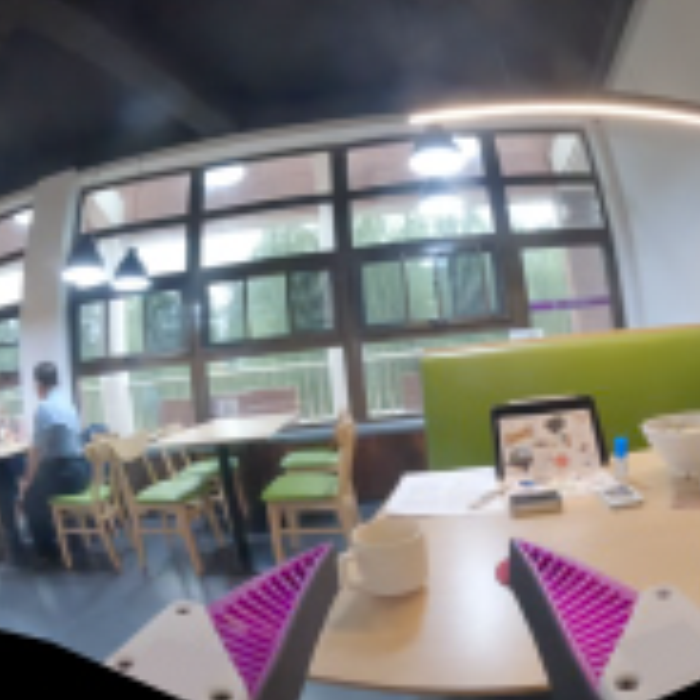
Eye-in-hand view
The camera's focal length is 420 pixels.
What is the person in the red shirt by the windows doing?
The person's shirt is light blue, not red, and they appear to be sitting at a table.
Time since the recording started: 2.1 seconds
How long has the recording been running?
2.1 seconds
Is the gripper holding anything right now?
No, its jaws are open and nothing is gripped between them.
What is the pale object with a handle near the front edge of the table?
A cup
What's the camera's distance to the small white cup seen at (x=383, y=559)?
0.40 m.
